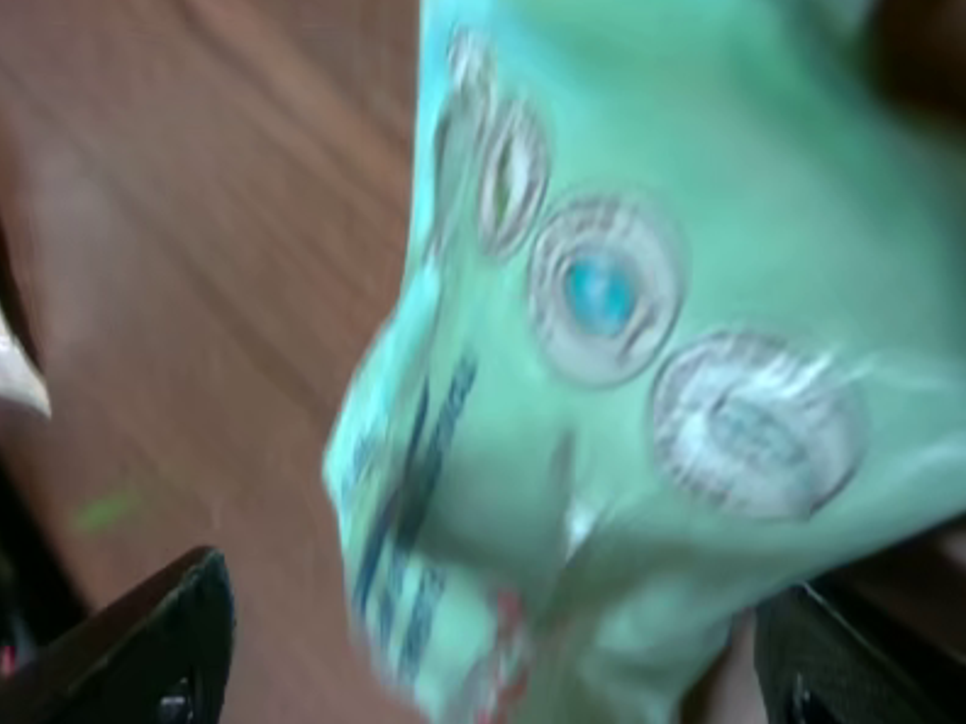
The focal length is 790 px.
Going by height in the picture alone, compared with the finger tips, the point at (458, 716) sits lower.
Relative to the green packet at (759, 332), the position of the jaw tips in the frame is lower.
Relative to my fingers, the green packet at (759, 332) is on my right.
